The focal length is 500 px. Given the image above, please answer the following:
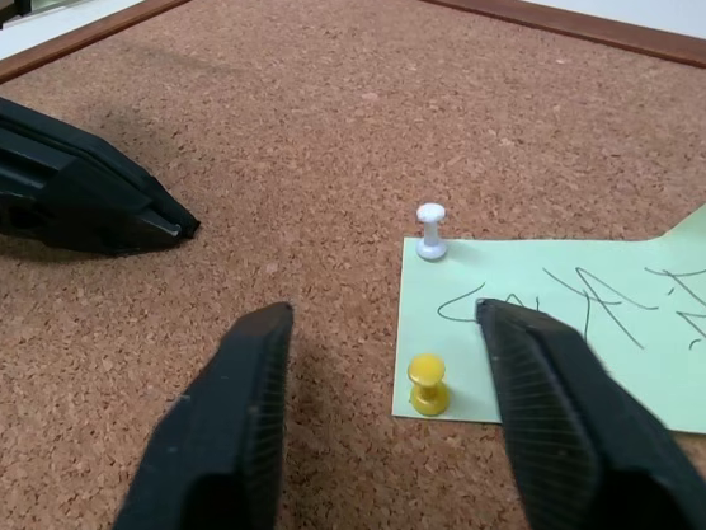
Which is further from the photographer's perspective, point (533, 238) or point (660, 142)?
point (660, 142)

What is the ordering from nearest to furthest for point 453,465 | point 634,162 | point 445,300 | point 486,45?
1. point 453,465
2. point 445,300
3. point 634,162
4. point 486,45

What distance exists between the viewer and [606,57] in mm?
192

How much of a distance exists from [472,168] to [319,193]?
0.153 ft

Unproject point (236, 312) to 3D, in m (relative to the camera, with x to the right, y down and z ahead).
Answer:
(-0.028, 0.011, 0.120)

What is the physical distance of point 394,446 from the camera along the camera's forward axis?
96 millimetres

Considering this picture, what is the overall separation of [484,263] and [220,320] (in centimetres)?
6.6

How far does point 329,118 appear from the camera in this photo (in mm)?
175

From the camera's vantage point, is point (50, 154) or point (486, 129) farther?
point (486, 129)

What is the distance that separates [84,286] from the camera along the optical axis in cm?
12.9

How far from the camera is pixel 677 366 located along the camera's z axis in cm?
10.3

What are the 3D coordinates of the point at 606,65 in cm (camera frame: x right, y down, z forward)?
(9.4, -7.4, 18.8)

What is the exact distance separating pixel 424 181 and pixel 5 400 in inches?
4.72

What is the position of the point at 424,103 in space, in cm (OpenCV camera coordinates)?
(2.5, -5.7, 17.8)

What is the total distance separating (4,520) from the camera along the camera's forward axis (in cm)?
9.0

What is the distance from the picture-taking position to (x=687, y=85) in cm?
17.5

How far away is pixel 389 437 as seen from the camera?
3.82 inches

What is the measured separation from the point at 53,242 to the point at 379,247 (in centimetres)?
8.6

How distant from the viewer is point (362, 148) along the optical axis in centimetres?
16.2

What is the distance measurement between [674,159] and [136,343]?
157mm

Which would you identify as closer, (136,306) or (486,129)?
(136,306)

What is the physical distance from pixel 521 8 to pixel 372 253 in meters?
0.160

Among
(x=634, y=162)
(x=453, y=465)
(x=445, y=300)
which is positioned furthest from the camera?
(x=634, y=162)
